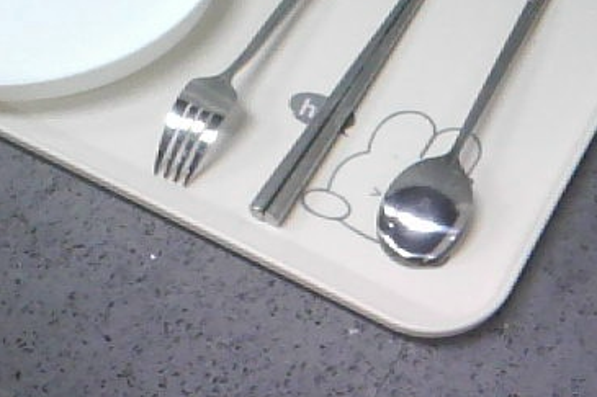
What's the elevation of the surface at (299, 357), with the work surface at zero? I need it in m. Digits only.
0.00
